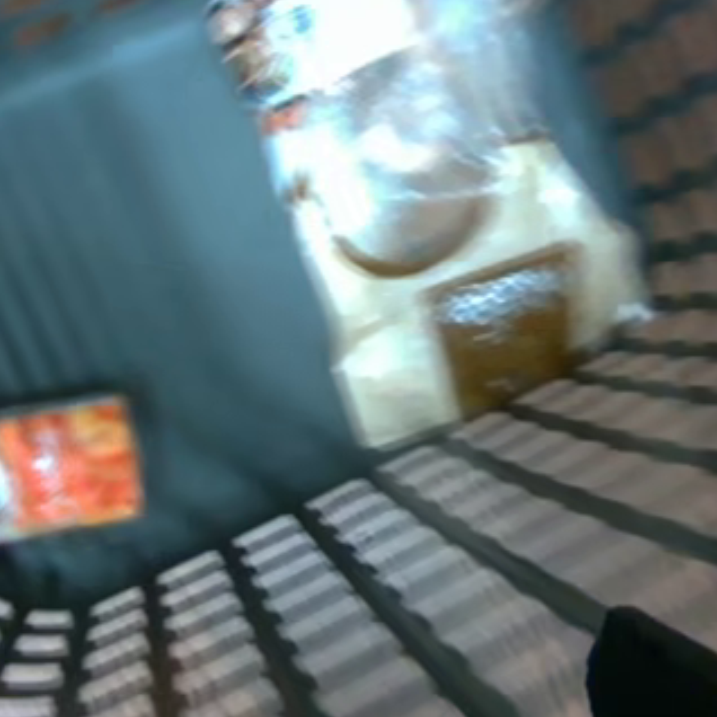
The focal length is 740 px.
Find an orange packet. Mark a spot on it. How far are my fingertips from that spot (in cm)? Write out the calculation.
Where the fingertips would meet: at (252, 640), depth ≈ 9.5 cm
Orange packet: at (43, 463), depth ≈ 30.2 cm
Ahead = object depth - fingertip depth = 30.2 - 9.5 = 20.7 cm
Right of the fingertips ≈ -8.8 cm
Down from the fingertips ≈ 0.0 cm
Distance = √(ahead² + right² + down²) = √(20.7² + (-8.8)² + 0.0²) = 22.5 cm
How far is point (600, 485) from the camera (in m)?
0.235
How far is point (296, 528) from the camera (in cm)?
30.9
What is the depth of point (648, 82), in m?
0.320
